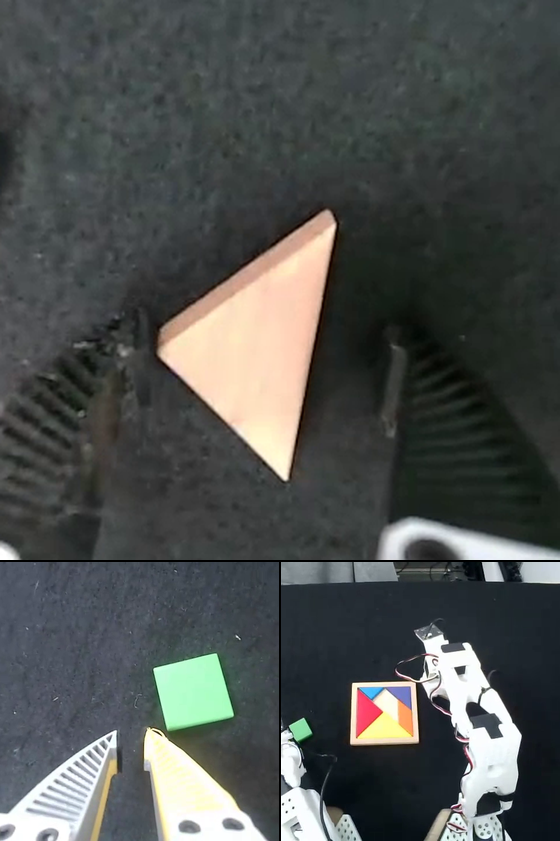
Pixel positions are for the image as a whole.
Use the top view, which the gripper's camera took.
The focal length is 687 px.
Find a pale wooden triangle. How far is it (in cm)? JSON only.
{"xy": [255, 340], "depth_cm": 11.4}
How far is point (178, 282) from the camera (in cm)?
11.4
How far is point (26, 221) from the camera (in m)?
0.11
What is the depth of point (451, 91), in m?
0.10
